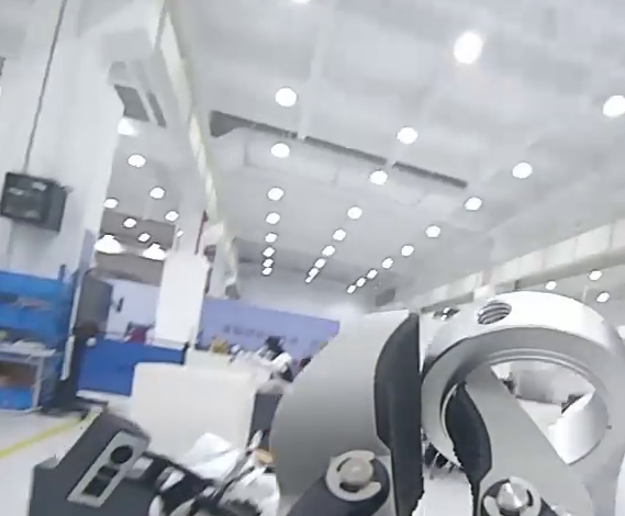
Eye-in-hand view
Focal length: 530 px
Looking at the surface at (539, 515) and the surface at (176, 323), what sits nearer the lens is the surface at (539, 515).
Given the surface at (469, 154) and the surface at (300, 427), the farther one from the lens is the surface at (469, 154).
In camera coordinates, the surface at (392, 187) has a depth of 8.55 meters.
